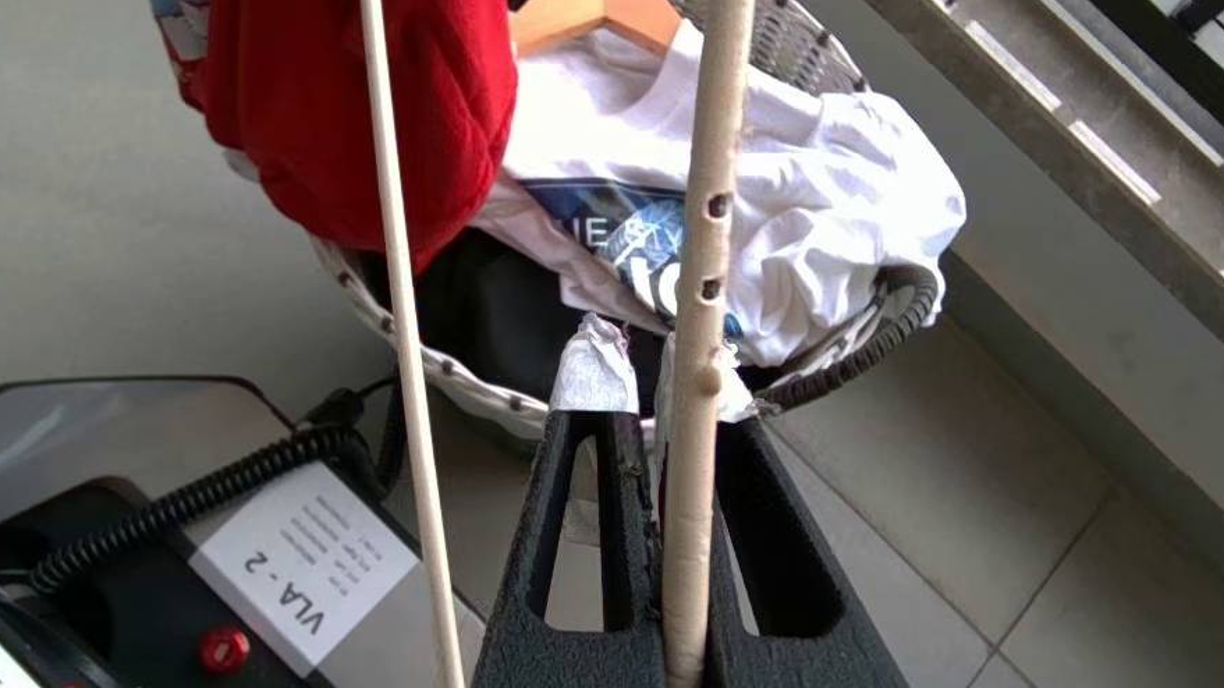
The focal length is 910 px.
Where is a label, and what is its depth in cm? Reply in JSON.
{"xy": [307, 559], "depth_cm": 55.6}
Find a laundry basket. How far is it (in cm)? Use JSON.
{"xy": [795, 50], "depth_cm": 62.0}
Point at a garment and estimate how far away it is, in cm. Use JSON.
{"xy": [851, 204], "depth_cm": 54.8}
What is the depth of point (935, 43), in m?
0.731
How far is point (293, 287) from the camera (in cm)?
85.4
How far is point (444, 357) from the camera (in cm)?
51.1
